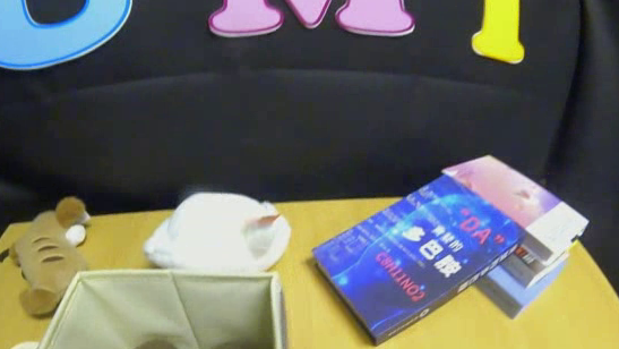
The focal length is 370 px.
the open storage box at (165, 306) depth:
30 cm
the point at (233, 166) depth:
68 cm
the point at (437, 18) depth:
63 cm
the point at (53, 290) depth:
40 cm
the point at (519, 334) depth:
41 cm
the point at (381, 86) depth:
67 cm
